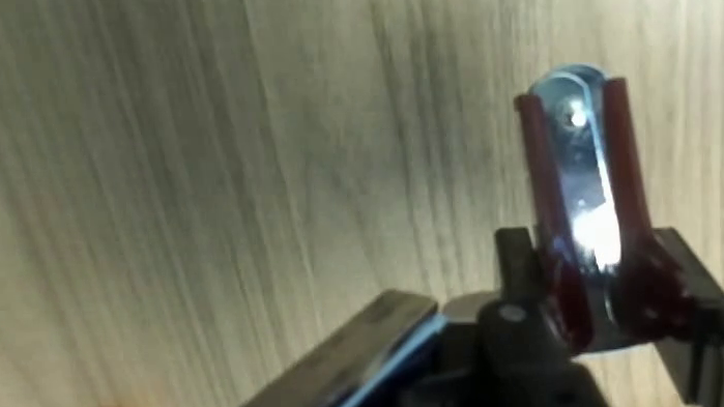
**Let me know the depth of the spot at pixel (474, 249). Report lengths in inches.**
9.3 inches

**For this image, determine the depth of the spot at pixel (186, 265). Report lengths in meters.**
0.253 meters

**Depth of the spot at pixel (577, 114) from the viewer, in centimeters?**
15.1 centimeters

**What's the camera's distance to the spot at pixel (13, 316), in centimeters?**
27.2 centimeters

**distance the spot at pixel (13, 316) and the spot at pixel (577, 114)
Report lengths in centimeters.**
20.7 centimeters

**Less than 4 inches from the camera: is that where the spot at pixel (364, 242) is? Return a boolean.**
false

